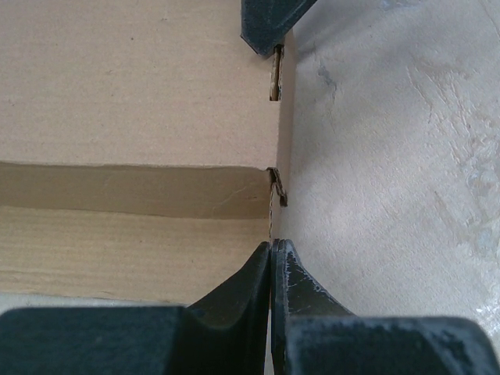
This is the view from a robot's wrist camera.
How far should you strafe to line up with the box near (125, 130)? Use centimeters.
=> From here, 6.3 centimeters left.
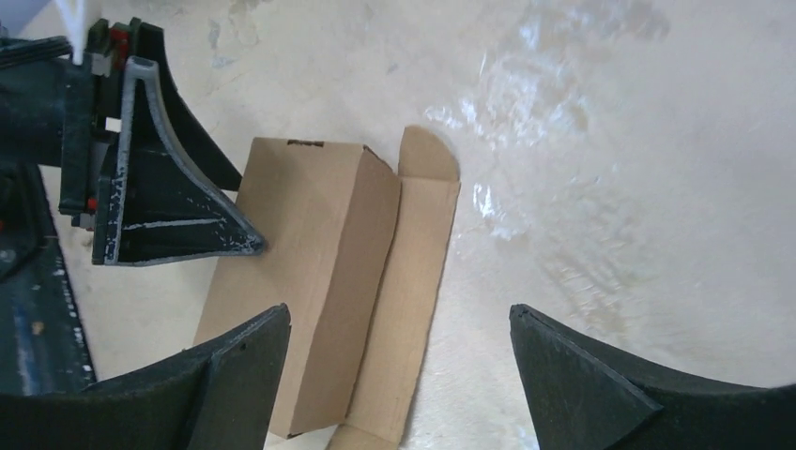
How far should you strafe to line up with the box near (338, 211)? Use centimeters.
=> From here, 3.8 centimeters left.
